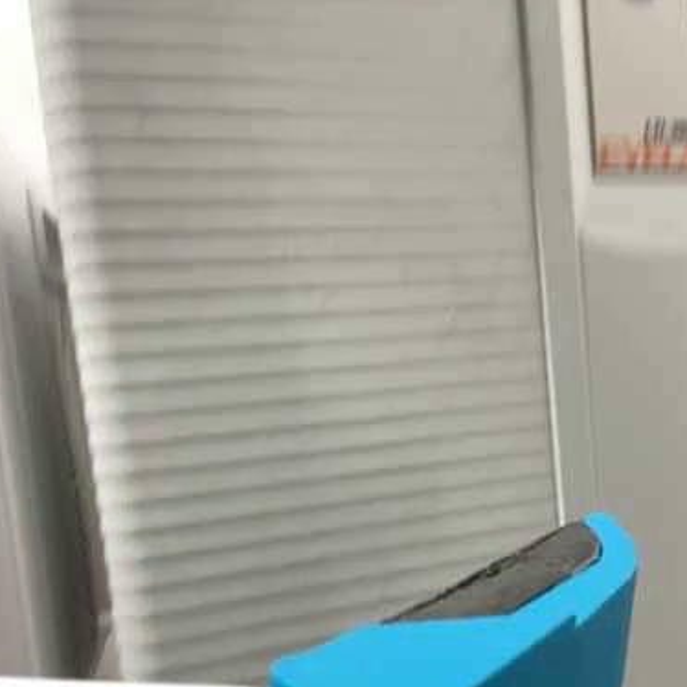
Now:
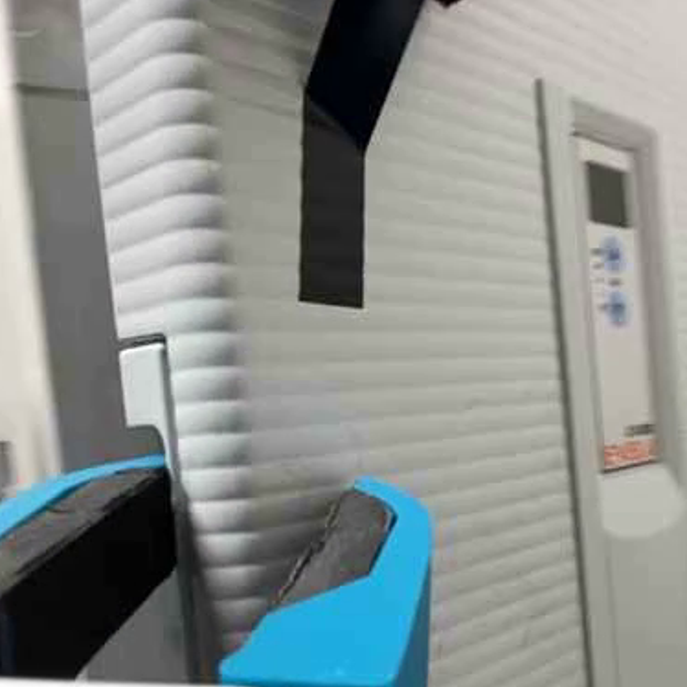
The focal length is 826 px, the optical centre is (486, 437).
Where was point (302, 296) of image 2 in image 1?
out of view
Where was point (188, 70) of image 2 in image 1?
out of view
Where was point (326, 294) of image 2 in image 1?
out of view
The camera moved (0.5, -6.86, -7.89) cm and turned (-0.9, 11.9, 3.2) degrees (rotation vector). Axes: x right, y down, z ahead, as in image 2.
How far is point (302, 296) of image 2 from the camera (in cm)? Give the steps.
Same point in image 1: out of view, so can't triangulate
Estimated depth ≈ 13.3 cm
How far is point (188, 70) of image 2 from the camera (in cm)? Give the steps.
Same point in image 1: out of view, so can't triangulate
Estimated depth ≈ 12.1 cm
